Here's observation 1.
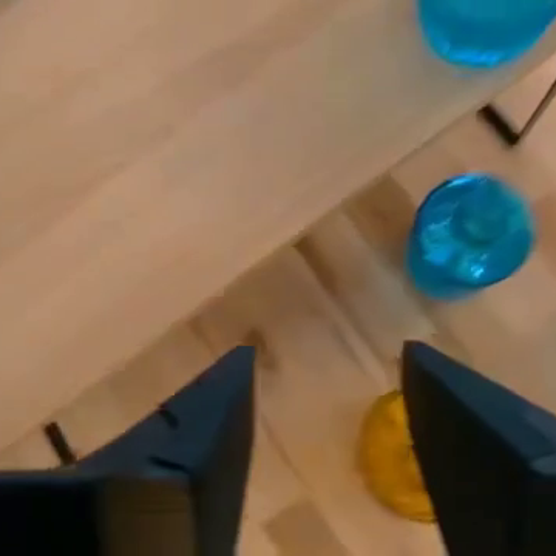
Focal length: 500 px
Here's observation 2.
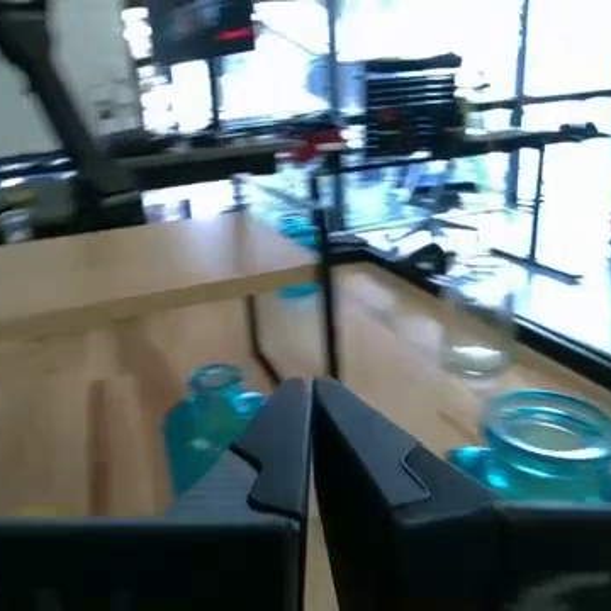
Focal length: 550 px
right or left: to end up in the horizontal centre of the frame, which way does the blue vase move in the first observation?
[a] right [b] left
[b] left
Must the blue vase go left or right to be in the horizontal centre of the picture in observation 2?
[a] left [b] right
[b] right
